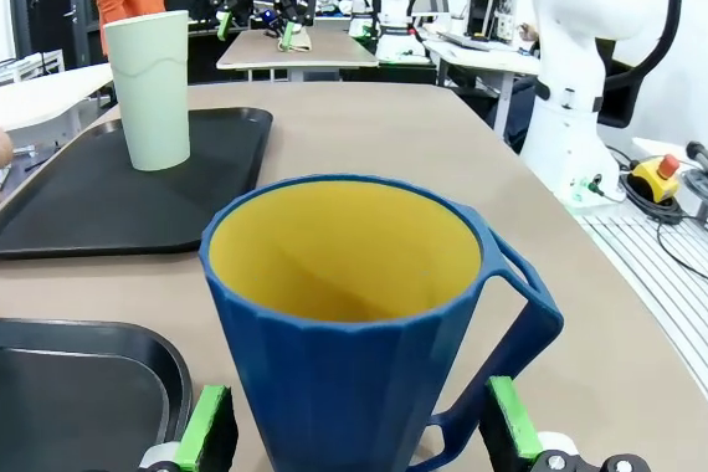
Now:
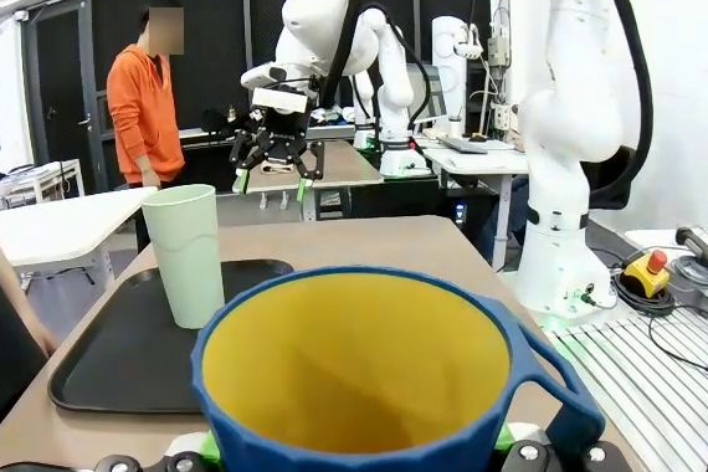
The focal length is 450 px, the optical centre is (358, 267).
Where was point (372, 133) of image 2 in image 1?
[369, 22]
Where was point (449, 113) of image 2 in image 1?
[451, 12]
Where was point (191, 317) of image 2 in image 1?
[149, 154]
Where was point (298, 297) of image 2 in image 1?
moved
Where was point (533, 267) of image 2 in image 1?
[539, 146]
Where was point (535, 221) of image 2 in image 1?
[546, 97]
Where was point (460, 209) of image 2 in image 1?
hidden
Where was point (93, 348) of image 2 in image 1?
[39, 196]
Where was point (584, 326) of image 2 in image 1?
[588, 217]
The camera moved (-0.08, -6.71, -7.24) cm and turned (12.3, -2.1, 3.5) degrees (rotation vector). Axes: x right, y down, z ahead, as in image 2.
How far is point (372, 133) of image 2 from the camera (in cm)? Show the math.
Same point in image 1: (369, 22)
Lens distortion: too large to triangulate
Depth by eye ≈ 244.4 cm
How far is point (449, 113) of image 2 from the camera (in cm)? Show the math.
Same point in image 1: (451, 12)
Lens distortion: too large to triangulate
Depth by eye ≈ 304.0 cm
